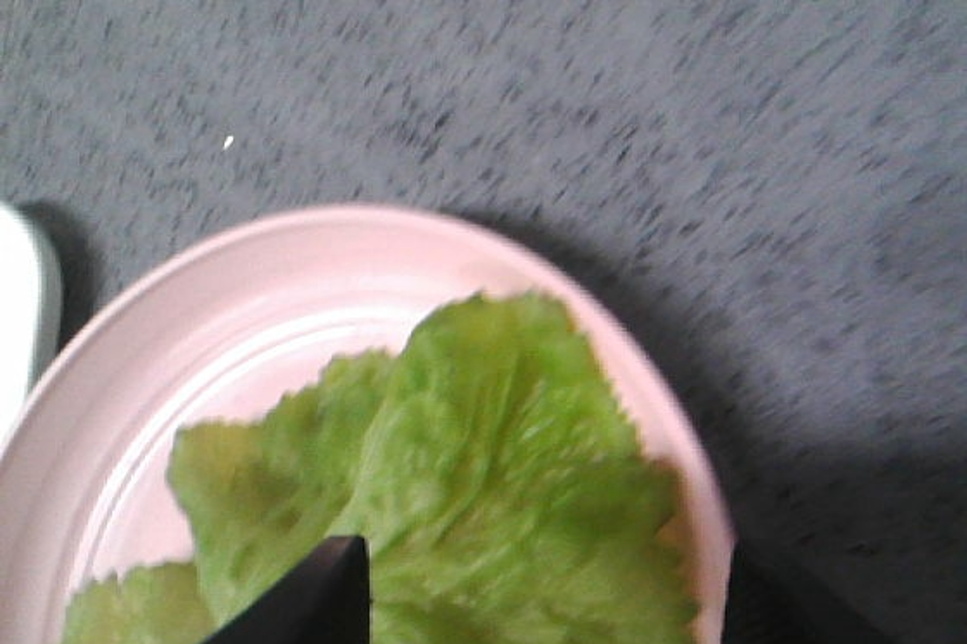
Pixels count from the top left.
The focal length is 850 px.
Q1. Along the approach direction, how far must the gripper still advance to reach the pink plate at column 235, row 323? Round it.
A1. 11 centimeters

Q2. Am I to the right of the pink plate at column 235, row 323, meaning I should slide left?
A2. yep

